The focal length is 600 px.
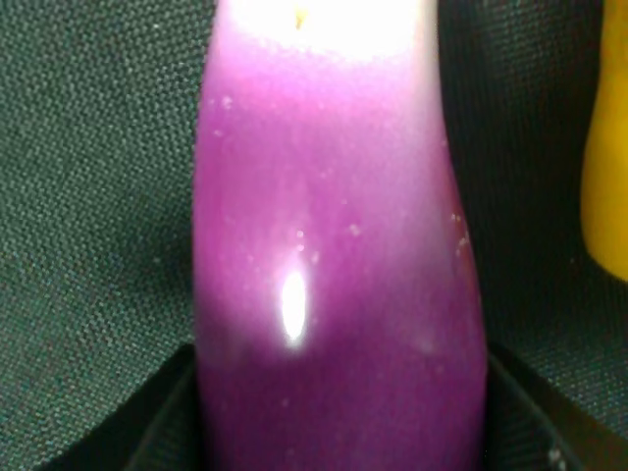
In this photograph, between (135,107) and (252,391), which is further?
(135,107)

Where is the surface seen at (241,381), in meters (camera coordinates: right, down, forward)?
(-0.010, 0.021, 0.085)

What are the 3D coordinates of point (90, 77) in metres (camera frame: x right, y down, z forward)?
(-0.050, -0.035, 0.136)

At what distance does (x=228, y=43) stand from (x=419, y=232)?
3.9cm

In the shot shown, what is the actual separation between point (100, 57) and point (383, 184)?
0.08m

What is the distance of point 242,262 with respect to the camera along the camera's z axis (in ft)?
0.28

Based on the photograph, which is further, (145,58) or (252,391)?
(145,58)

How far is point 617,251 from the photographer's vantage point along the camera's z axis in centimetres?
12.9

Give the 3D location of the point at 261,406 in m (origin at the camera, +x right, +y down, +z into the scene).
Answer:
(-0.007, 0.025, 0.084)

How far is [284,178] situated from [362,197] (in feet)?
0.04

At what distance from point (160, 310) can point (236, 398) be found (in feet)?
0.21

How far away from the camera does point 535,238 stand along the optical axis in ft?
0.48

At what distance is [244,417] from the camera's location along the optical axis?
0.09 meters

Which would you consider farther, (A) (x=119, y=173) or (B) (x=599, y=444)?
(A) (x=119, y=173)

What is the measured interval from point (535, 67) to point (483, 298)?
5.6 cm

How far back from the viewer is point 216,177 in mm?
87

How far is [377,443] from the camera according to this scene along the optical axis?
8.3cm

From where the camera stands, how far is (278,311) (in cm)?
8.2

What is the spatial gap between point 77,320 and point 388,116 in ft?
0.32

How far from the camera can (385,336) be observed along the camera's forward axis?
8.2cm

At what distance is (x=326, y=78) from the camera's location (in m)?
0.08
